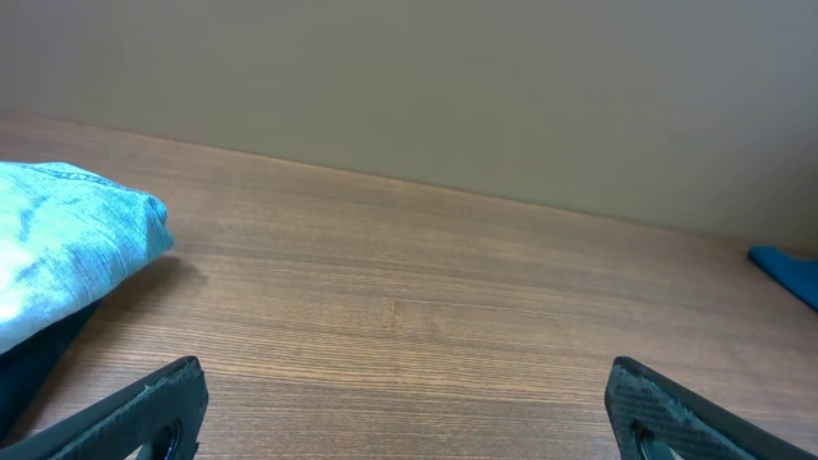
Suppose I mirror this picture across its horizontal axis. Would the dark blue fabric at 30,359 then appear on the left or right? left
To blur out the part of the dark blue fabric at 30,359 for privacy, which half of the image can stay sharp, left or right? right
